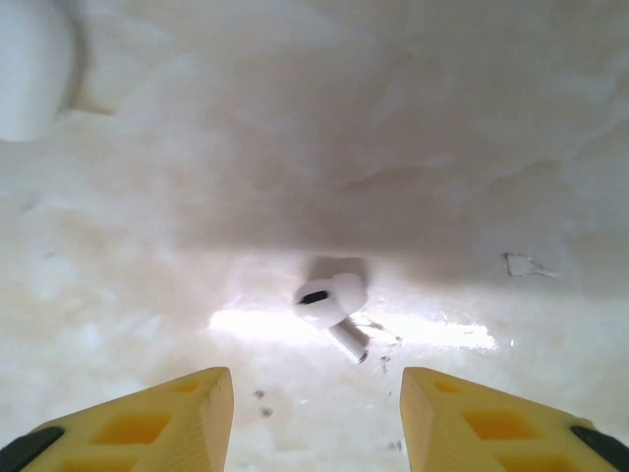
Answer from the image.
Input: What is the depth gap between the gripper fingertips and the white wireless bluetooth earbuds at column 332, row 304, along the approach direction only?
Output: About 1.3 in
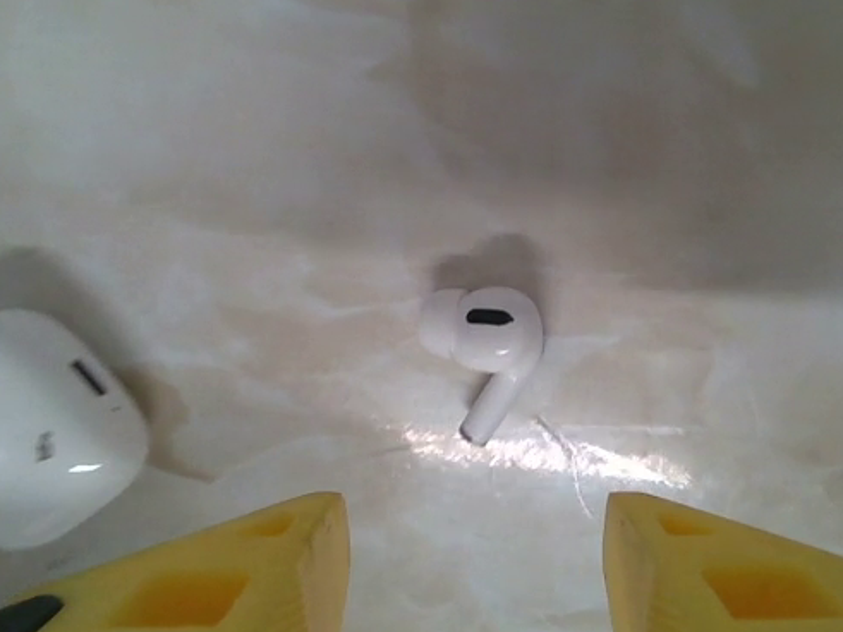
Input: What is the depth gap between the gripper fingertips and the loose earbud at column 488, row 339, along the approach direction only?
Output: About 1.3 in
